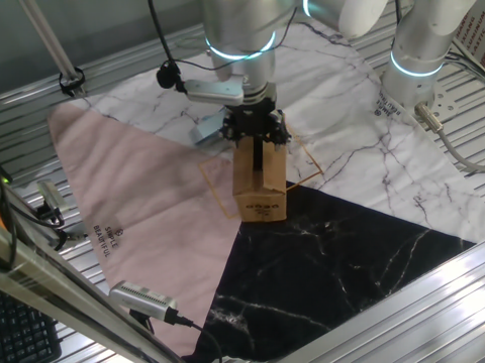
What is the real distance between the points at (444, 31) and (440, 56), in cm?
8.4
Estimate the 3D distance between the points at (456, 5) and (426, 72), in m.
0.20
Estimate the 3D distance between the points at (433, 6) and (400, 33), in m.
0.14
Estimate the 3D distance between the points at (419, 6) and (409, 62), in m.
0.14
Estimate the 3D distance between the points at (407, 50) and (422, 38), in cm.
5.4
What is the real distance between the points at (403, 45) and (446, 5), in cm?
16.0
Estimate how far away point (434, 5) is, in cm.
89.3
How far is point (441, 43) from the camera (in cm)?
100.1
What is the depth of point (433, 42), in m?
0.99
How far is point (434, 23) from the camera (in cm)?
94.1
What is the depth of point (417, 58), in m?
1.04
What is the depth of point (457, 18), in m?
0.94
